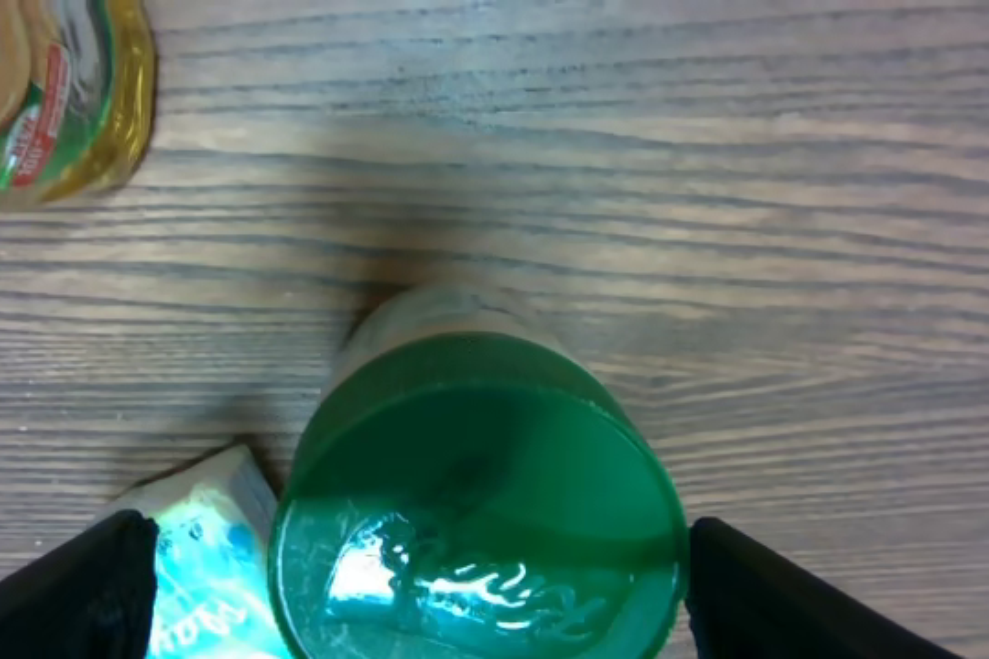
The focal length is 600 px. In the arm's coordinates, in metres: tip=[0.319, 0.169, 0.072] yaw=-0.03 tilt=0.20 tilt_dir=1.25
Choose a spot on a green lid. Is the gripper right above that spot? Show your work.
Green lid: pixel (475, 504)
Going straight down, the gripper lands at: (431, 544)
Offset right in the picture ≈ 0.006 m
Offset up in the picture ≈ 0.012 m
Picture right, in the arm's axes = (cos(yaw), sin(yaw)) = (cos(-0.03), sin(-0.03)) = (1.000, -0.030)
Picture up, in the arm's axes = (-sin(yaw), cos(yaw)) = (0.030, 1.000)
Move = offset right * picture right + offset up * picture up = 0.006 * (1.000, -0.030) + 0.012 * (0.030, 1.000) = (0.006, 0.012) m
Target = tip + move = (0.319, 0.169) + (0.006, 0.012) = (0.325, 0.181) m
Length of the move = sqrt(0.006^2 + 0.012^2) = 0.013 m
Lined up (within 0.02 m)? 0.013 < 0.02, so yes
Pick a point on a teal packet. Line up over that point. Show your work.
Teal packet: pixel (209, 548)
Going straight down, the gripper lands at: (431, 544)
Offset right in the picture ≈ -0.054 m
Offset up in the picture ≈ -0.034 m
Picture right, in the arm's axes = (cos(yaw), sin(yaw)) = (cos(-0.03), sin(-0.03)) = (1.000, -0.030)
Picture up, in the arm's axes = (-sin(yaw), cos(yaw)) = (0.030, 1.000)
Move = offset right * picture right + offset up * picture up = -0.054 * (1.000, -0.030) + (-0.034) * (0.030, 1.000) = (-0.055, -0.032) m
Target = tip + move = (0.319, 0.169) + (-0.055, -0.032) = (0.264, 0.137) m
Length of the move = sqrt((-0.055)^2 + (-0.032)^2) = 0.064 m
Lined up before moving (within 0.02 m)? 0.064 >= 0.02, so no
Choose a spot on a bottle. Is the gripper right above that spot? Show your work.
Bottle: pixel (0, 92)
Going straight down, the gripper lands at: (431, 544)
Offset right in the picture ≈ -0.072 m
Offset up in the picture ≈ 0.071 m
Picture right, in the arm's axes = (cos(yaw), sin(yaw)) = (cos(-0.03), sin(-0.03)) = (1.000, -0.030)
Picture up, in the arm's axes = (-sin(yaw), cos(yaw)) = (0.030, 1.000)
Move = offset right * picture right + offset up * picture up = -0.072 * (1.000, -0.030) + 0.071 * (0.030, 1.000) = (-0.070, 0.073) m
Target = tip + move = (0.319, 0.169) + (-0.070, 0.073) = (0.249, 0.242) m
Length of the move = sqrt((-0.070)^2 + 0.073^2) = 0.101 m
Lined up (within 0.02 m)? 0.101 >= 0.02, so no
